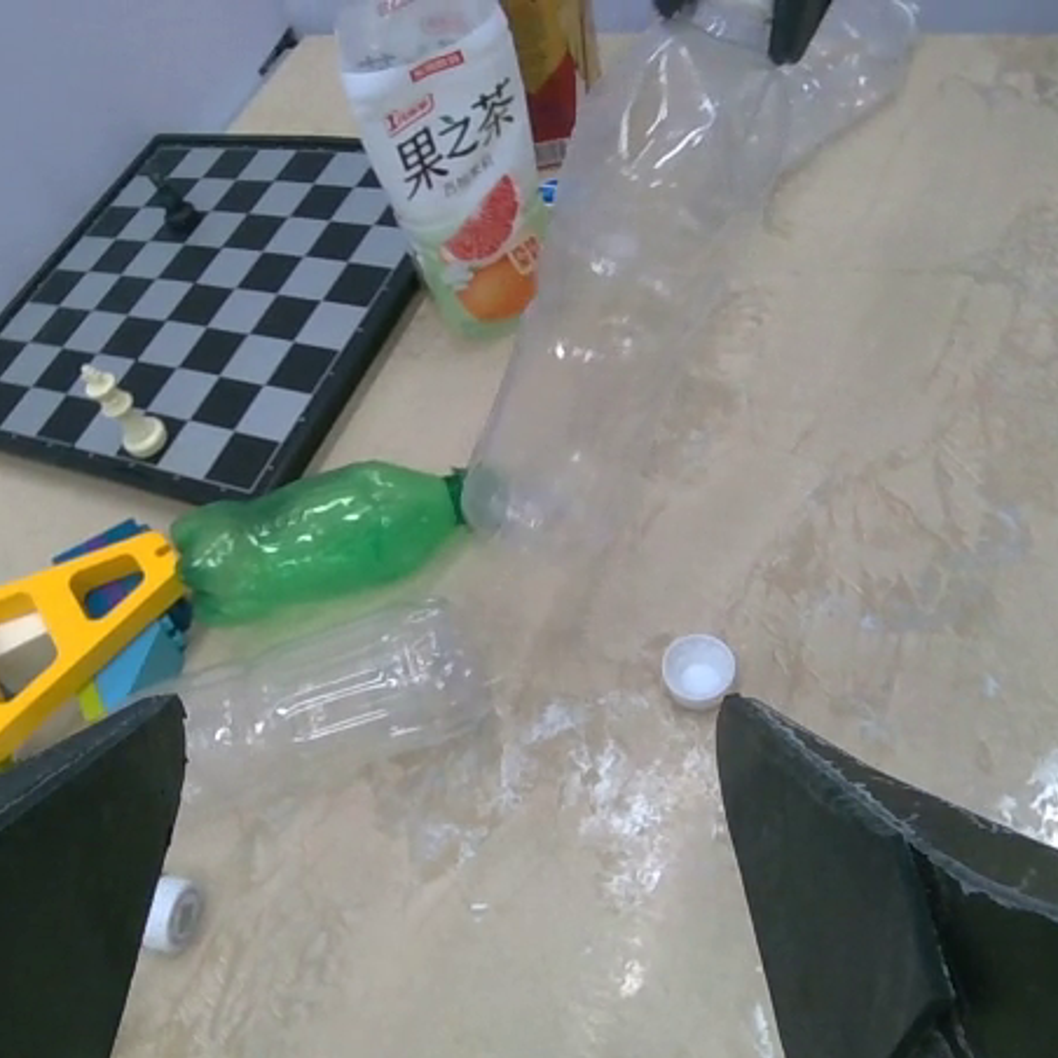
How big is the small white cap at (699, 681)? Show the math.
Physical size ≈ 3.3 cm
Edges: (699, 635), (699, 708)
Apparent size = 708 − 635 = 73 px
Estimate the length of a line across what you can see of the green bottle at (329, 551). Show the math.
Physical size ≈ 5.8 cm
Edges: (309, 479), (341, 594)
Apparent size = √((341 − 309)² + (594 − 479)²) = 119 px
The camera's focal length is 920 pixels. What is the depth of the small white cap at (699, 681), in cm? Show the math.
Depth = focal length × physical size ÷ apparent size = 920 × 3.3 ÷ 73 = 41.6 cm
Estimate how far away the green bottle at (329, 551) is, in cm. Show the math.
Depth = focal length × physical size ÷ apparent size = 920 × 5.8 ÷ 119 = 44.8 cm
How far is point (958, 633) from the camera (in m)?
0.386
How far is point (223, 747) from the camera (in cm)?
38.5
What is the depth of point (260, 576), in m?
0.431
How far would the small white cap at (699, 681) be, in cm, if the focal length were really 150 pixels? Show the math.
Depth = focal length × physical size ÷ apparent size = 150 × 3.3 ÷ 73 = 6.8 cm
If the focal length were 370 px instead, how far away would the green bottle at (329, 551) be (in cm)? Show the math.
Depth = focal length × physical size ÷ apparent size = 370 × 5.8 ÷ 119 = 18.0 cm
